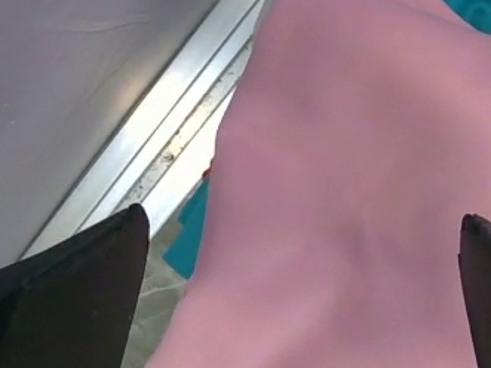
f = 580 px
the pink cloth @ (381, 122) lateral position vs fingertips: 2.4 centimeters to the right.
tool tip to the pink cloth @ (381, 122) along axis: 5.4 centimeters.
